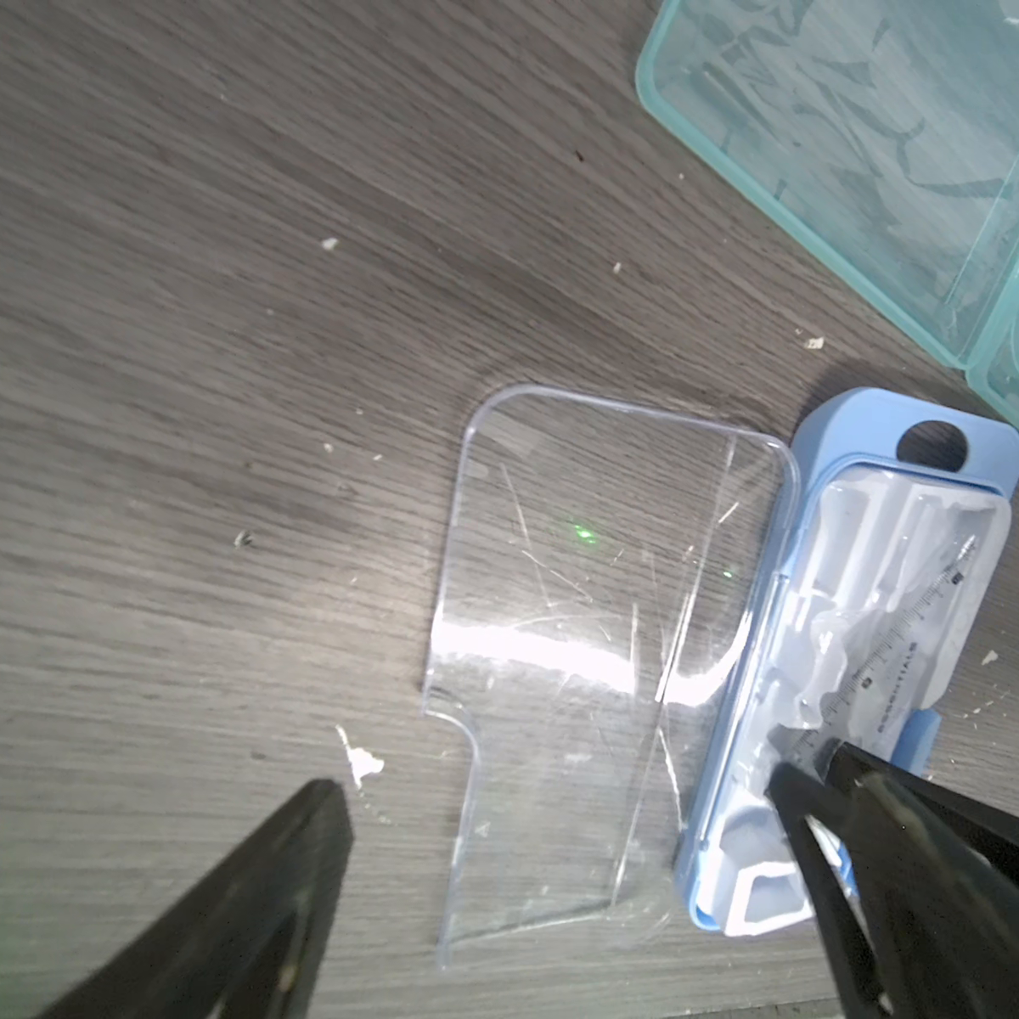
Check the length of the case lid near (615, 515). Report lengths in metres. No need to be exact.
Approximately 0.18 metres

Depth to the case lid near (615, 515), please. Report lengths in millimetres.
Approximately 168 millimetres

